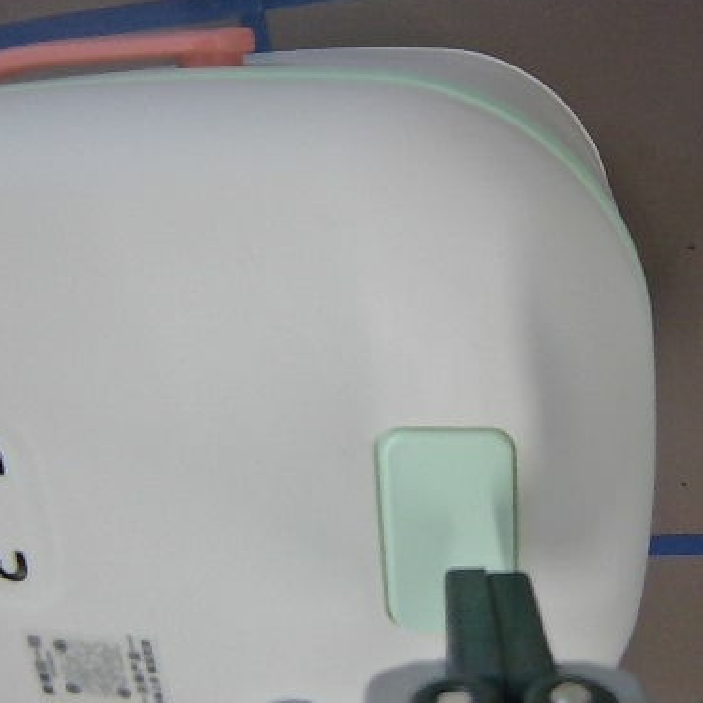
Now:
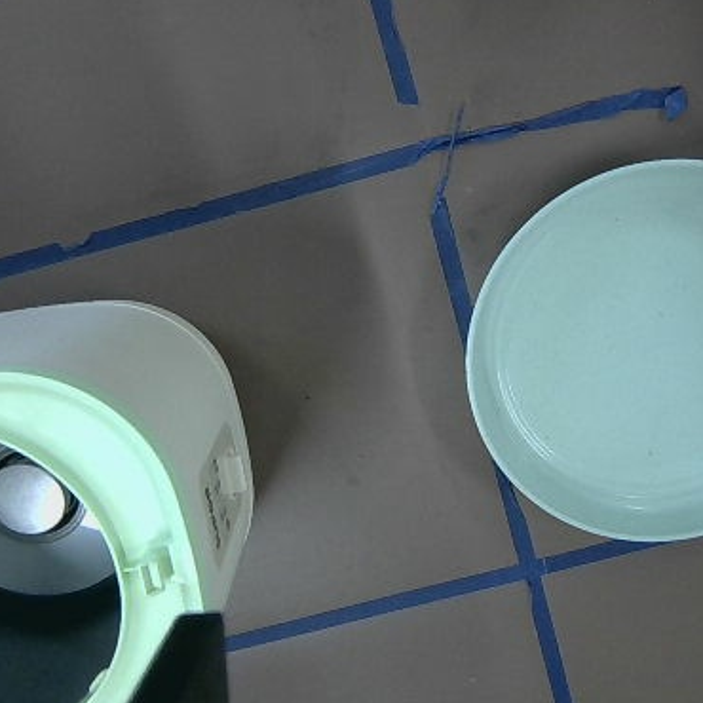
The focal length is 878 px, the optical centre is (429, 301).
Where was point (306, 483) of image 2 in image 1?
[657, 365]
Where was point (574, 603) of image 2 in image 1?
out of view
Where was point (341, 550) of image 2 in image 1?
[680, 461]
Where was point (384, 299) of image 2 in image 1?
out of view
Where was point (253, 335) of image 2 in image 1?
[638, 142]
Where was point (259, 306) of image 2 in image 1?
[657, 101]
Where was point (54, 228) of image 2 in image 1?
out of view
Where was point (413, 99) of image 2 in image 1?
out of view
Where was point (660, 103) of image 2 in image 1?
out of view
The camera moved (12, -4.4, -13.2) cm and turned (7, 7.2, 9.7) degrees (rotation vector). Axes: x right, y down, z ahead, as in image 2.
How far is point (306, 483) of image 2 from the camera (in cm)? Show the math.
Match in image 1: (657, 365)
Lens distortion: small
With the camera's turn undone = (657, 365) rotated by (-7, -7.2, -9.7) degrees = (561, 441)
Parallax in x = 561 - 306 = 255 px
Pixels from centre = 561 - 429 = 132 px
Depth = (focal length × move right - pixels from centre × move ahead) / parallax = (878 × 12 - 132 × (-13.2)) / 255 = (10536 - (-1742.4)) / 255 = 12278.4 / 255 = 48.2 cm
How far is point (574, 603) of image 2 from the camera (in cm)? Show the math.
Match in image 1: out of view, so can't triangulate
Depth ≈ 50.1 cm
